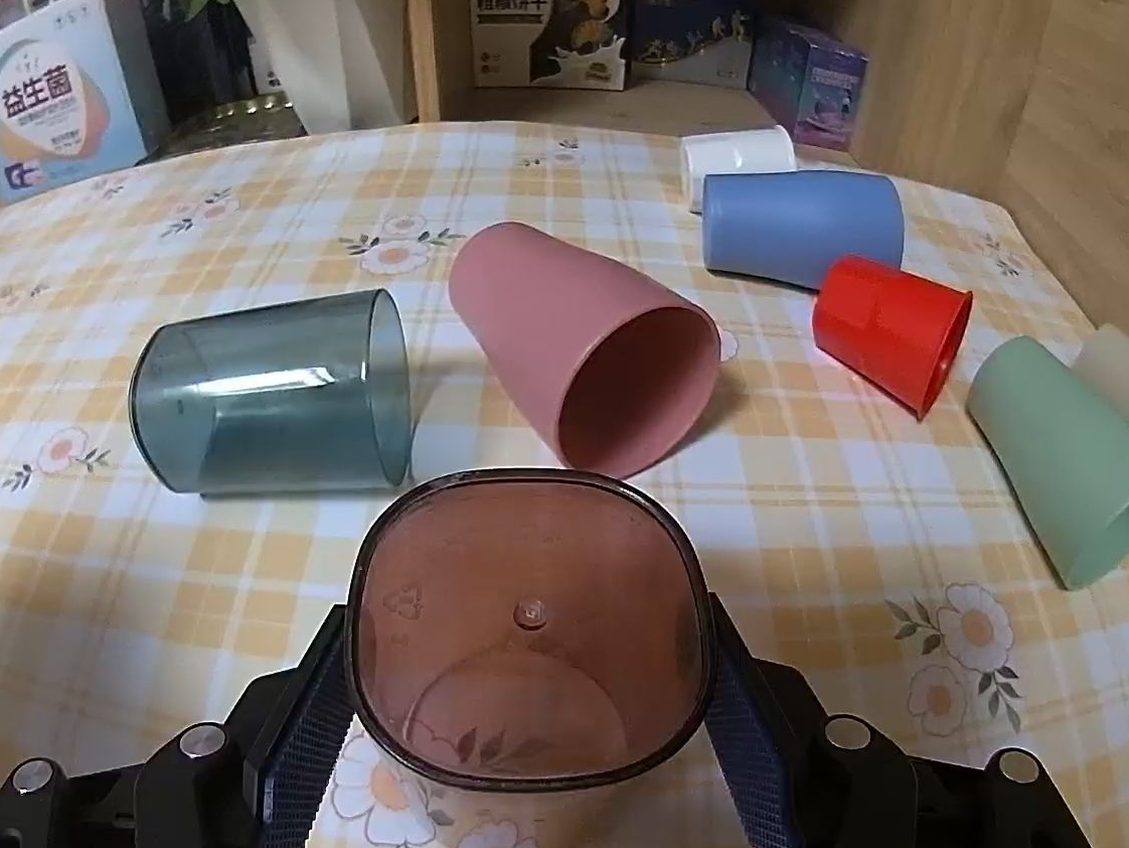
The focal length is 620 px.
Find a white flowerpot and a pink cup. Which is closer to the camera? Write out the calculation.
White flowerpot: pixel (331, 34), depth ≈ 40.7 cm
Pink cup: pixel (600, 325), depth ≈ 18.2 cm
Compare the depths: 18.2 < 40.7
Answer: pink cup
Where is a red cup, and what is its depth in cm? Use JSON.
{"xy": [896, 325], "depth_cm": 23.0}
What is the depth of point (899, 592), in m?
0.197
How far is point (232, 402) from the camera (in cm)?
18.6
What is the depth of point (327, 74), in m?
0.441
